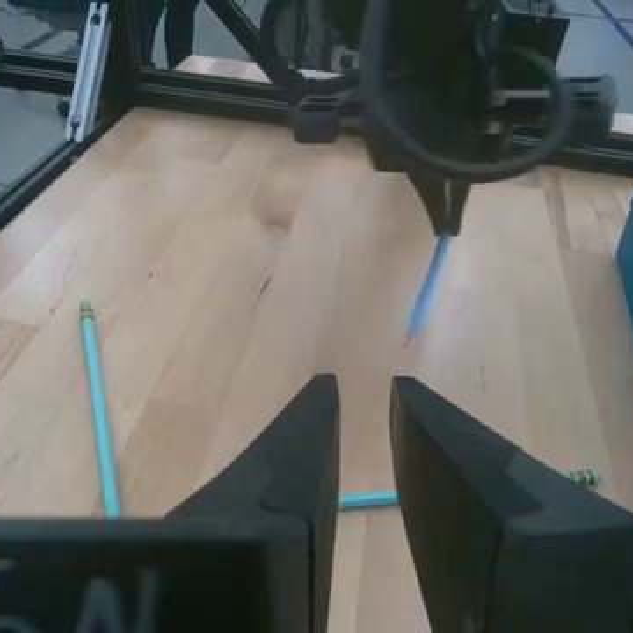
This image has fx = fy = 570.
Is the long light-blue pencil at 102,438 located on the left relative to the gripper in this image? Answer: yes
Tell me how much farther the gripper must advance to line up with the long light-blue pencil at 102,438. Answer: 0.177 m
